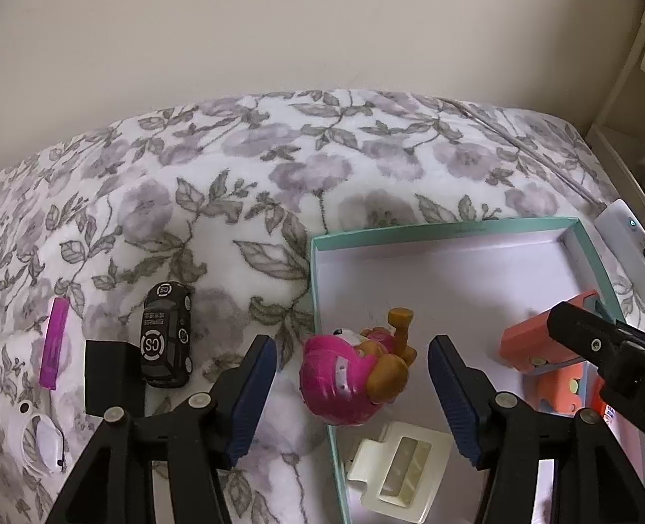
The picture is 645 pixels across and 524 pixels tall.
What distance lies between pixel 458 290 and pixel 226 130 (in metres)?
0.273

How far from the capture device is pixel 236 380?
0.268 ft

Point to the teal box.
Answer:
(324, 319)

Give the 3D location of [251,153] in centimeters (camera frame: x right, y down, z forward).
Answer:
(-6.8, -10.1, 27.1)

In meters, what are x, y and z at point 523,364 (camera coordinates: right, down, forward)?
(0.116, 0.061, 0.143)

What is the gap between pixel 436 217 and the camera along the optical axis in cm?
22.9

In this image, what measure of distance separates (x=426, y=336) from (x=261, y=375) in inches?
4.83

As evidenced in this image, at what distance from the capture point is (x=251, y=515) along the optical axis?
0.421 feet

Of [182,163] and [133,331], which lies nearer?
[133,331]

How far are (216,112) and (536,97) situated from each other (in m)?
0.449

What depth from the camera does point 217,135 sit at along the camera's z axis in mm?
291

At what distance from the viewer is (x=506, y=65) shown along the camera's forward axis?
297mm

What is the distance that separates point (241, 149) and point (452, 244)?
209mm

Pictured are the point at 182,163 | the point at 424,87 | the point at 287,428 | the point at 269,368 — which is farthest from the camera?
the point at 424,87

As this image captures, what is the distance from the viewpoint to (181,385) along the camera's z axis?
0.541 ft

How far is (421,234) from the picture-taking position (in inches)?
7.65

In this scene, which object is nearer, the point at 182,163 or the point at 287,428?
the point at 287,428

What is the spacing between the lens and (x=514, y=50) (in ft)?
0.904

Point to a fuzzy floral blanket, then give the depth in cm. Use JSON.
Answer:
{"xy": [251, 170], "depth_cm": 25.9}
